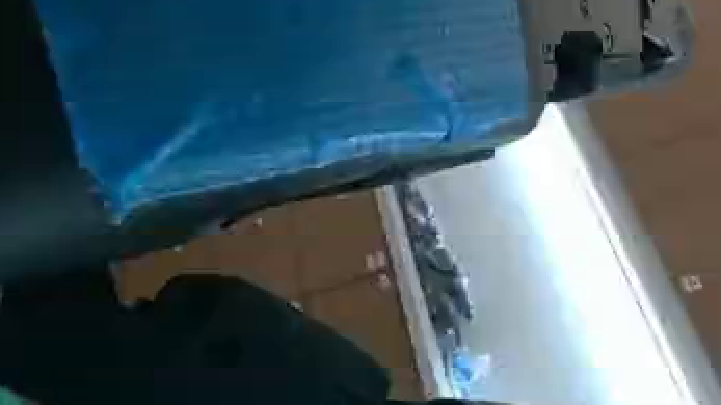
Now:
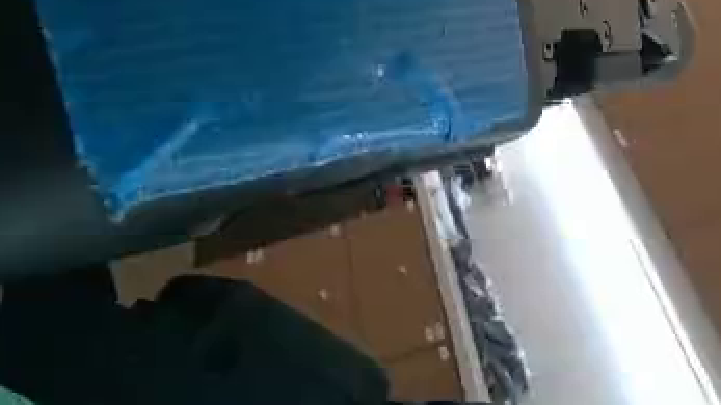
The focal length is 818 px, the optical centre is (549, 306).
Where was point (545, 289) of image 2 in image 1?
[489, 217]
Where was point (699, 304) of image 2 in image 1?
[643, 233]
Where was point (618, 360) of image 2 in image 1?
[562, 289]
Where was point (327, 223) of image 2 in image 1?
hidden
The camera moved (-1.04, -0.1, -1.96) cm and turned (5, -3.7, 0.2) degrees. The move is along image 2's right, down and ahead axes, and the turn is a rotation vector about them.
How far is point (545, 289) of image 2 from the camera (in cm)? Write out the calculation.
In image 1: (489, 217)
Lens distortion: small
With the camera's turn undone = (489, 217) rotated by (-5, 3.7, -0.2) degrees = (542, 289)
Parallax in x = 542 - 545 = -3 px, too small to triangulate
Depth by eye ≈ 276.9 cm
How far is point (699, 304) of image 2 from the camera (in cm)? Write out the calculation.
In image 1: (643, 233)
Lens distortion: small
With the camera's turn undone = (643, 233) rotated by (-5, 3.7, -0.2) degrees = (696, 304)
Parallax in x = 696 - 699 = -3 px, too small to triangulate
Depth by eye ≈ 227.1 cm
